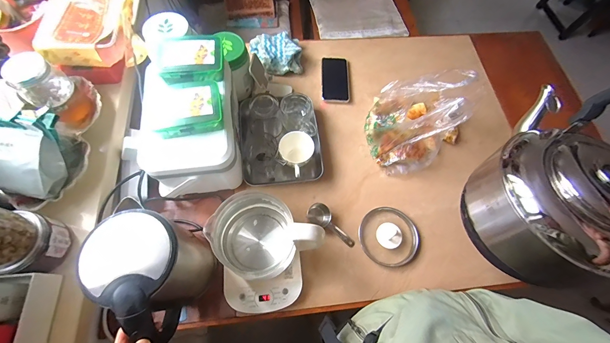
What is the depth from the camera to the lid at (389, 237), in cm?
65.8
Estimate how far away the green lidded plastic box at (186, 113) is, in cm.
54.1
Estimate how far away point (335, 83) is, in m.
0.835
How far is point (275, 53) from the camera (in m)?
0.806
